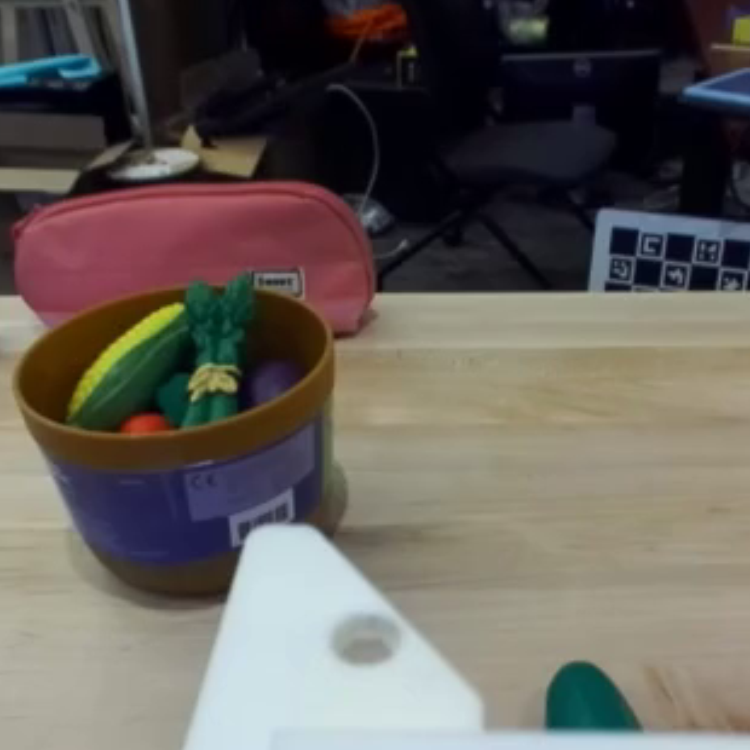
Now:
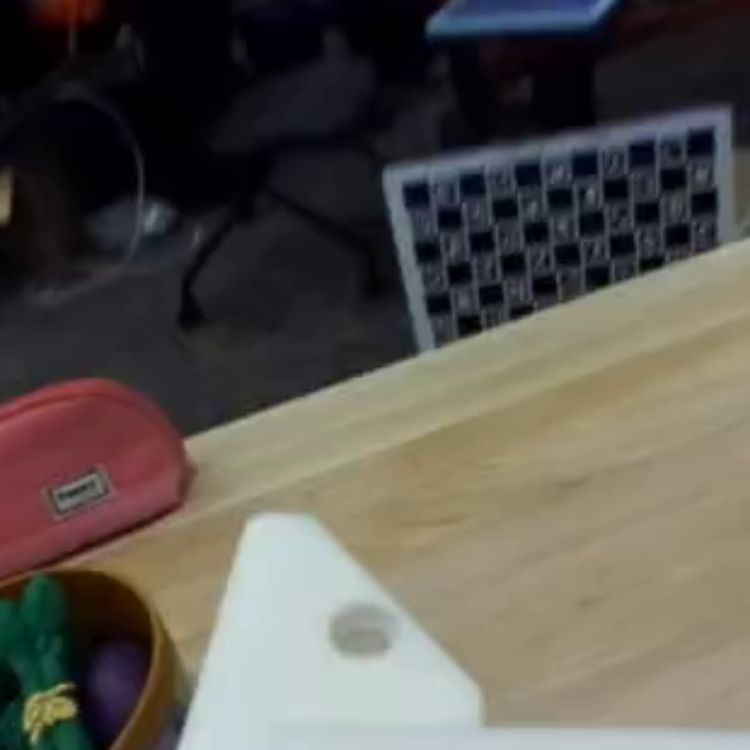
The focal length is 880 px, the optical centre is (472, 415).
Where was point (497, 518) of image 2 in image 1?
[645, 424]
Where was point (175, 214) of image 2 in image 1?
[391, 219]
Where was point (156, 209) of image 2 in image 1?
[375, 210]
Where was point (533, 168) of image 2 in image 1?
[744, 247]
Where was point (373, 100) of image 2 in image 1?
[606, 164]
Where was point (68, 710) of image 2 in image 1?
[230, 386]
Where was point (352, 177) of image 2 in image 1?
[560, 235]
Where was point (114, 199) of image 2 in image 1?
[342, 193]
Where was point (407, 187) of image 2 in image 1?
[617, 229]
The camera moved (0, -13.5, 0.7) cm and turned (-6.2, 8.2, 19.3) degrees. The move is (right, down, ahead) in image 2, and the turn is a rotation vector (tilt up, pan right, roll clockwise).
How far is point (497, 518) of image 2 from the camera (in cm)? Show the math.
Match in image 1: (645, 424)
Lens distortion: small
Corrected for the turn = (645, 424) rotated by (6.2, -8.2, -19.3) degrees = (497, 294)
Shift in y = 294 − 518 = -224 px
Pixels from centre = 294 − 415 = -121 px
Depth = (focal length × move down − pixels from centre × move ahead) / shift = (880 × (-13.5) − (-121) × 0.7) / (-224) = (-11880 − (-84.7)) / (-224) = -11795.3 / (-224) = 52.7 cm
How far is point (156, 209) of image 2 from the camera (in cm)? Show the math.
Match in image 1: (375, 210)
Lens distortion: small
Corrected for the turn = (375, 210) rotated by (6.2, -8.2, -19.3) degrees = (158, 169)
Shift in y = 169 − 209 = -40 px
Pixels from centre = 169 − 415 = -246 px
Depth = (focal length × move down − pixels from centre × move ahead) / shift = (880 × (-13.5) − (-246) × 0.7) / (-40) = (-11880 − (-172.2)) / (-40) = -11707.8 / (-40) = 292.7 cm
